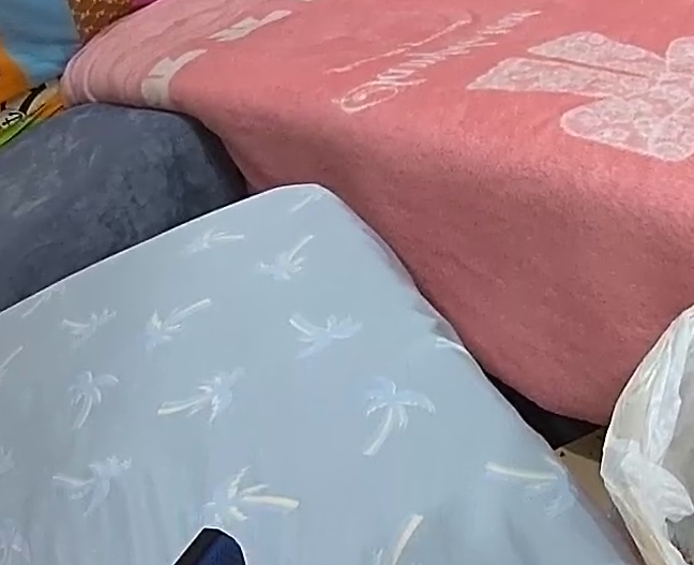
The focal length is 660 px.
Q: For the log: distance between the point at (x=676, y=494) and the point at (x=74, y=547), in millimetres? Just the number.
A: 311
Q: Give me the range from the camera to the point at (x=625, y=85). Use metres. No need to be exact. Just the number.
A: 0.50
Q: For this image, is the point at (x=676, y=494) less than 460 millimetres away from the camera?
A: Yep.
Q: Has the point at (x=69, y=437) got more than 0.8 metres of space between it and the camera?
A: Nope.
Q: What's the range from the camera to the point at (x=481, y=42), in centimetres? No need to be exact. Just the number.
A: 64
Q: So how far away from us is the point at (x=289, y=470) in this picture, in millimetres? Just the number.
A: 331
